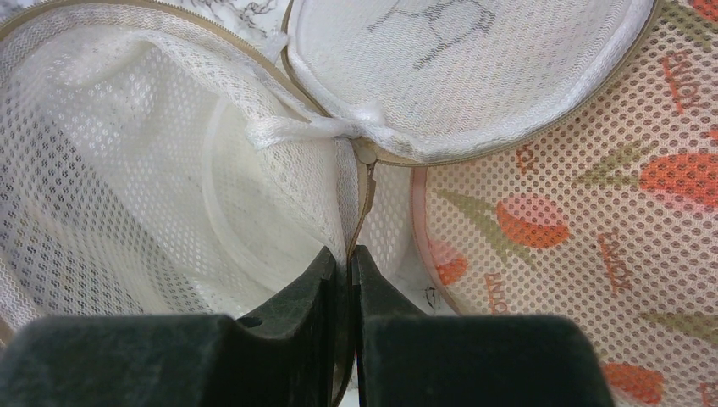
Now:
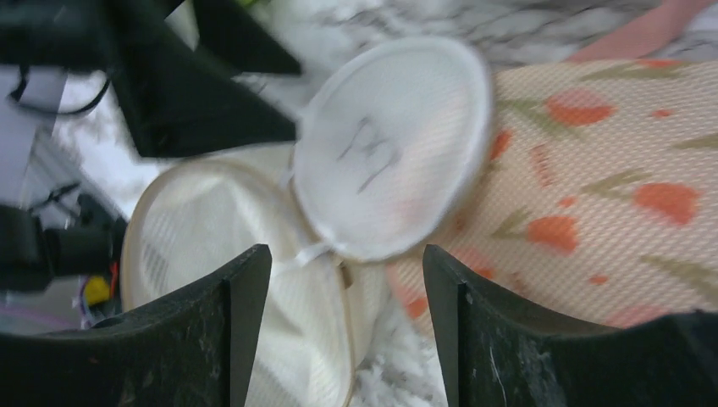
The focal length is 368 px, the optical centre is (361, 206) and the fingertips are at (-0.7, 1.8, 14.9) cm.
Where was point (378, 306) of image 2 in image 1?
[394, 253]
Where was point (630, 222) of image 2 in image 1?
out of view
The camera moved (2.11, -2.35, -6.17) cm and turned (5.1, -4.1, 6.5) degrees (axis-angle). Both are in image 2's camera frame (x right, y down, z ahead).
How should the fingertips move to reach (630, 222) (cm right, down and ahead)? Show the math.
Match in image 1: out of view, so can't triangulate
Depth ≈ 15.3 cm
Right of the camera = (x - centre x) * depth / focal length = (630 - 361) * 15.3 / 368 = 11.2 cm
Down from the camera = (y - centre y) * depth / focal length = (222 - 206) * 15.3 / 368 = 0.7 cm
From the fingertips = (right, down, depth) - fingertips = (11.2, 0.7, 15.3) - (-0.7, 1.8, 14.9) = (11.9, -1.1, 0.4) cm
Would the fingertips close on that exact spot? no
